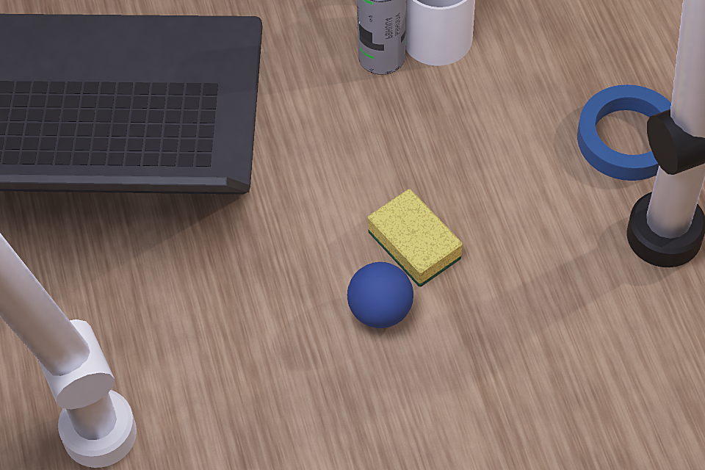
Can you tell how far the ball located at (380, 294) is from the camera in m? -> 1.56
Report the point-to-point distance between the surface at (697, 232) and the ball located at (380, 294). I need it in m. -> 0.34
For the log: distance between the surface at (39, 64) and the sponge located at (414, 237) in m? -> 0.48
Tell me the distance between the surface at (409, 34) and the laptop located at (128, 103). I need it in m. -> 0.32
